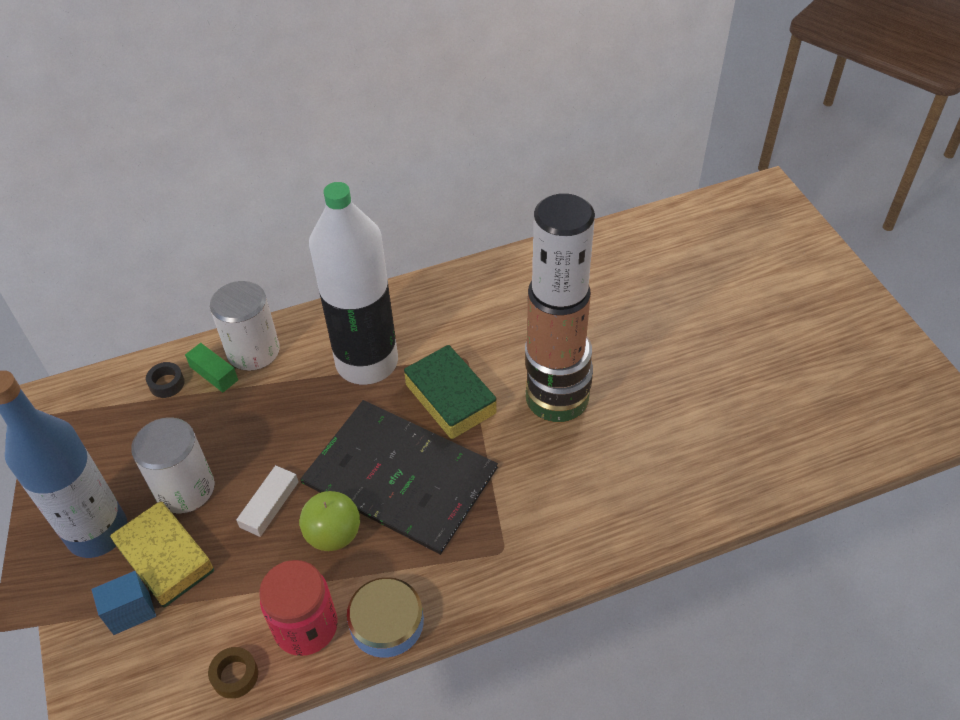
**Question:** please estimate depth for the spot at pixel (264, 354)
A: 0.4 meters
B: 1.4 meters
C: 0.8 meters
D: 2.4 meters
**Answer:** B

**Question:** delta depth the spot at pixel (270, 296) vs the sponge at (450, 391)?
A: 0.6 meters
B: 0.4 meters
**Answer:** B

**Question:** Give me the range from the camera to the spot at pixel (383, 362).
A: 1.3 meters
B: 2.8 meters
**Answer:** A

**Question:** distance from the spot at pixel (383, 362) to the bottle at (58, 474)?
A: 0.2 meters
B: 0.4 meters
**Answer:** B

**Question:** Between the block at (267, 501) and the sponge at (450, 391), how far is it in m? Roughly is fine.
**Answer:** 0.3 meters

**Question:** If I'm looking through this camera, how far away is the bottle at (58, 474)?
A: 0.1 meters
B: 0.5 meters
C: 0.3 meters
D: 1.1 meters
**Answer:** D

